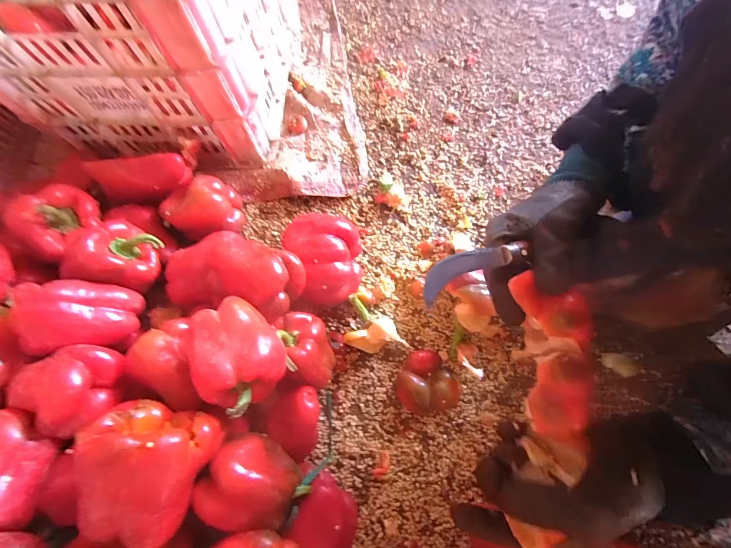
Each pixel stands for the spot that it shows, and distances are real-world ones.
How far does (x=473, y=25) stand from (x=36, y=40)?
65.6 cm

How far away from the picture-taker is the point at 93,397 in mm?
348

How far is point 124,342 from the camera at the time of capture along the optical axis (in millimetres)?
402

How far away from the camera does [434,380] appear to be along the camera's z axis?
1.482 feet

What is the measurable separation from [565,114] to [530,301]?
484 millimetres

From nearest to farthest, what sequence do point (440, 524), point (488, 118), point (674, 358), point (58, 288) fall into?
point (58, 288) → point (440, 524) → point (674, 358) → point (488, 118)

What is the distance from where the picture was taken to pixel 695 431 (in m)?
0.24

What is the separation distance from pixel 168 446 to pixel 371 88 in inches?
23.68

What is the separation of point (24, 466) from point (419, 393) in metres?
0.41

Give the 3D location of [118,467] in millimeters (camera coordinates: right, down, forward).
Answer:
(-188, 148, 255)

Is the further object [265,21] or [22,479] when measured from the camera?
[265,21]

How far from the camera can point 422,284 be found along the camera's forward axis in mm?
488

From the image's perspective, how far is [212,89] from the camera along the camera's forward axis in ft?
1.32

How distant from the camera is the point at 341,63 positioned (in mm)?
612

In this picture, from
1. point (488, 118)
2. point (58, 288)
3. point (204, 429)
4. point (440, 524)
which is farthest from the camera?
point (488, 118)

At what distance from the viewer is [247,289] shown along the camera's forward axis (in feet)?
1.26

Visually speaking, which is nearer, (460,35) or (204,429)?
(204,429)

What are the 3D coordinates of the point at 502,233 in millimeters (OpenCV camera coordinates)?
(121, -35, 300)

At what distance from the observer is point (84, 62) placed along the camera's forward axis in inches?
15.11

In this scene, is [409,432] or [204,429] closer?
[204,429]

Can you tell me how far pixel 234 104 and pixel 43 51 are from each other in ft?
0.64

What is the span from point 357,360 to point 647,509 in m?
0.33

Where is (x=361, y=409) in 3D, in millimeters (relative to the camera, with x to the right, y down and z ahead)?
(-5, 186, 458)
